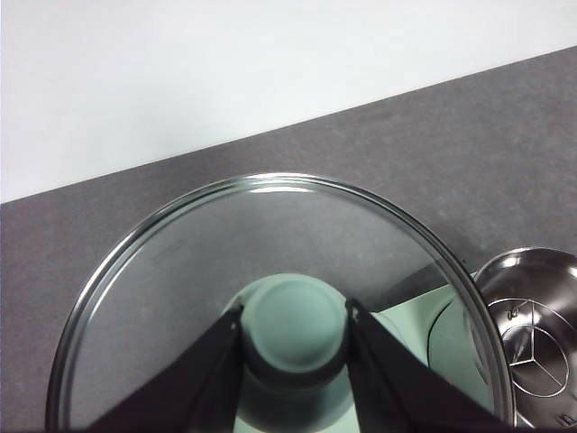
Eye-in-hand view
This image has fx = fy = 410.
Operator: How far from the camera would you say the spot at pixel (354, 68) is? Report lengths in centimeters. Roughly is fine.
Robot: 57
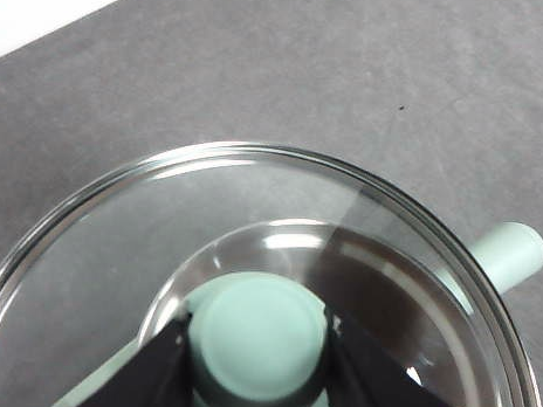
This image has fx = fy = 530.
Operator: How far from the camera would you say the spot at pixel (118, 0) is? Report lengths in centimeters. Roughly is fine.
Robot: 54
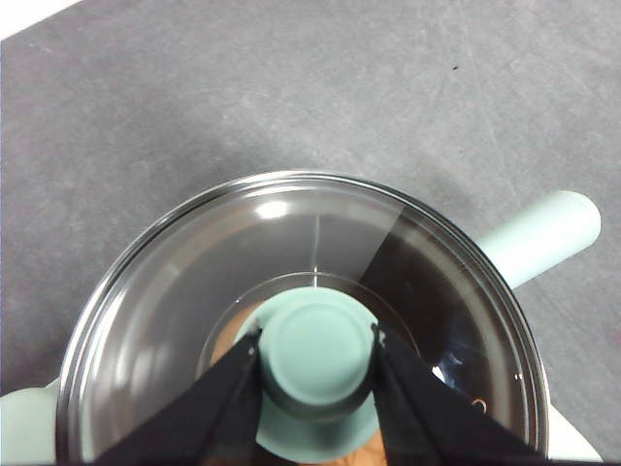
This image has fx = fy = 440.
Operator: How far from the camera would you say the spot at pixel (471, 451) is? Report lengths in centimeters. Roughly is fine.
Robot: 7
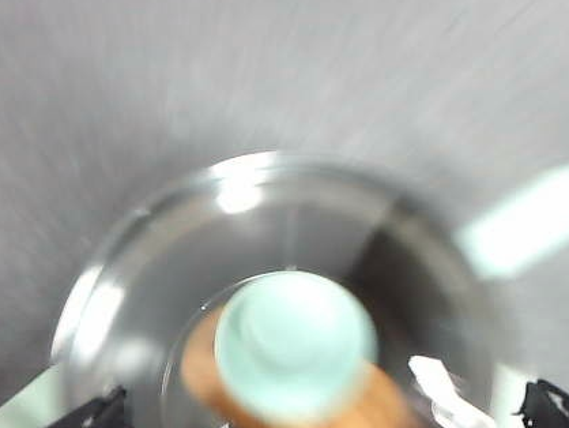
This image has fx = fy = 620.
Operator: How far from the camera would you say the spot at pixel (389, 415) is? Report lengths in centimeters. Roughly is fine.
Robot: 21
